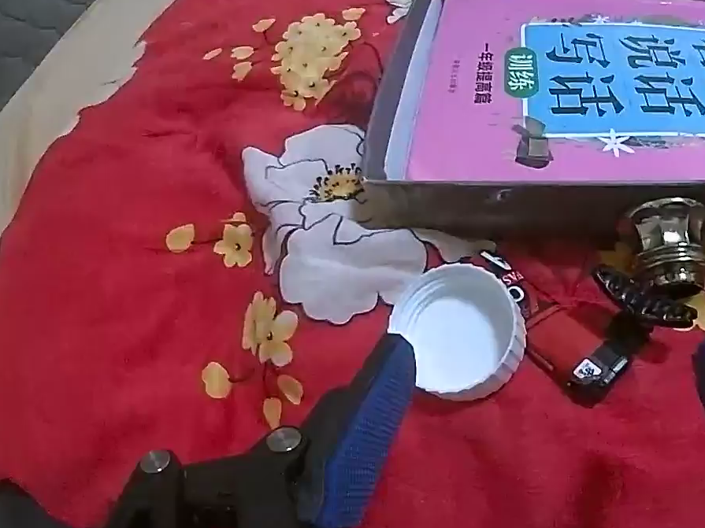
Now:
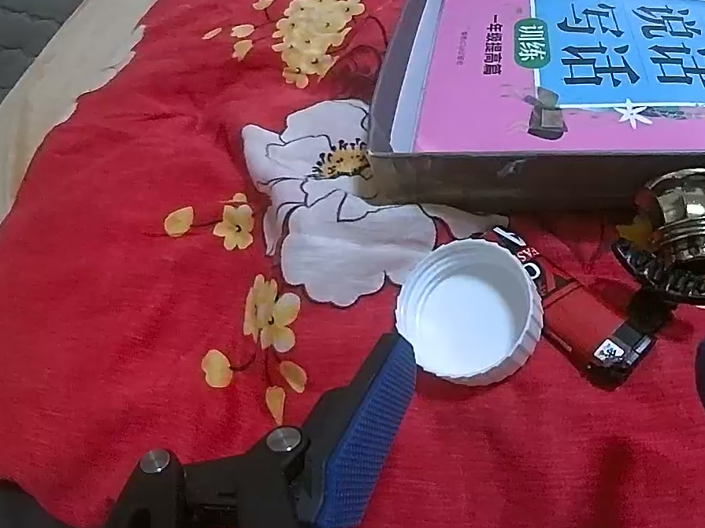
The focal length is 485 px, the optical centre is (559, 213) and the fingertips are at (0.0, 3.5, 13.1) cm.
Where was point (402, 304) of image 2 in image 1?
[394, 322]
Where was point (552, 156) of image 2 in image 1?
[537, 186]
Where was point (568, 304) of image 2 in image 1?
[550, 325]
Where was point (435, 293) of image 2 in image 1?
[425, 313]
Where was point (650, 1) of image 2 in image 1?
[637, 30]
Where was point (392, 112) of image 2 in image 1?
[386, 139]
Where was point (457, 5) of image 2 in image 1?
[450, 33]
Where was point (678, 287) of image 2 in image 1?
[654, 311]
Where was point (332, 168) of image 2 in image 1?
[329, 192]
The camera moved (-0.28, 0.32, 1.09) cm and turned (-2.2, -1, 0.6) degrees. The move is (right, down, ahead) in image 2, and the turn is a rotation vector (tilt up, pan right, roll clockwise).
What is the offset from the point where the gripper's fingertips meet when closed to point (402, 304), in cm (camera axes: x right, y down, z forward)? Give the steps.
In image 1: (394, 322)
Lens distortion: small
Corrected for the turn = (394, 322) rotated by (2.2, 1, -0.6) degrees = (406, 304)
Parallax in x = 406 − 402 = 4 px, too small to triangulate
Depth ≈ 16.3 cm
Right of the camera ≈ -5.5 cm
Down from the camera ≈ 3.2 cm
Offset = (right, down, depth) − fingertips = (-5.5, 3.2, 16.3) − (0.0, 3.5, 13.1) = (-5.5, -0.3, 3.2) cm
Would the fingertips close on that exact spot? no
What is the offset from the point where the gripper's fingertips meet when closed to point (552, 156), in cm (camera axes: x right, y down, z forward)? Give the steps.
In image 1: (537, 186)
Lens distortion: small
Corrected for the turn = (537, 186) rotated by (2.2, 1, -0.6) degrees = (545, 167)
Parallax in y = 167 − 156 = 11 px
Pixels from centre = 167 − 213 = -46 px
Depth = (focal length × move down − pixels from centre × move ahead) / parallax = (485 × 0.32 − (-46) × 1.09) / 11 = (155.2 − (-50.14)) / 11 = 205.34 / 11 = 18.7 cm
Right of the camera = (x − centre x) × depth / focal length = (552 − 559) × 18.7 / 485 = -0.3 cm
Down from the camera = (y − centre y) × depth / focal length = (156 − 213) × 18.7 / 485 = -2.2 cm
Offset = (right, down, depth) − fingertips = (-0.3, -2.2, 18.7) − (0.0, 3.5, 13.1) = (-0.3, -5.7, 5.6) cm
Would the fingertips close on that exact spot? no
